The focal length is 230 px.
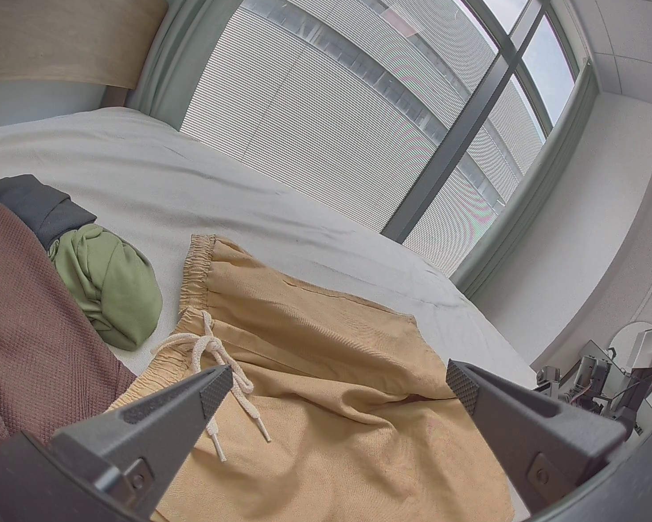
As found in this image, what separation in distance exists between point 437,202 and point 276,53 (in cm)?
122.7

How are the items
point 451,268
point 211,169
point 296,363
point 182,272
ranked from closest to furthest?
point 296,363 → point 182,272 → point 211,169 → point 451,268

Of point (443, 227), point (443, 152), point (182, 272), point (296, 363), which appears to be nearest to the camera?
point (296, 363)

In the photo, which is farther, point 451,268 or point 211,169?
point 451,268

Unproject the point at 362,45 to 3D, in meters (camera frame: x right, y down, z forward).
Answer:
(0.170, -1.048, 0.836)

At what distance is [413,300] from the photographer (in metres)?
0.650

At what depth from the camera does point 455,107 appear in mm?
1130

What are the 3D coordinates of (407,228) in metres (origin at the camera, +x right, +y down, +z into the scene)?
(0.511, -0.202, 1.380)

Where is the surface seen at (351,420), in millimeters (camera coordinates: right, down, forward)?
(24, 160, 202)

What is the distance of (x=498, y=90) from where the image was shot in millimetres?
980

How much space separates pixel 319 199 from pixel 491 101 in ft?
4.084

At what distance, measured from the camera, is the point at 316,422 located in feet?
0.597

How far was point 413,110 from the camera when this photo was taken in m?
1.087

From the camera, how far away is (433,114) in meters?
1.127

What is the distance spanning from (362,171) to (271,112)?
57.6 centimetres

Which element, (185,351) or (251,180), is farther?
(251,180)

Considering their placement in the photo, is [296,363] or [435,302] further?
[435,302]

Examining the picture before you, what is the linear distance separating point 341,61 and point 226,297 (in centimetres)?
118.7

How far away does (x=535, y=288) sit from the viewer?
1.351 meters

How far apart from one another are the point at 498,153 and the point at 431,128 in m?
0.579

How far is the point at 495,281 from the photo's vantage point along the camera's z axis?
162.3cm

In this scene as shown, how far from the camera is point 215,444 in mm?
116

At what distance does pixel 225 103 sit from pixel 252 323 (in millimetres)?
1058
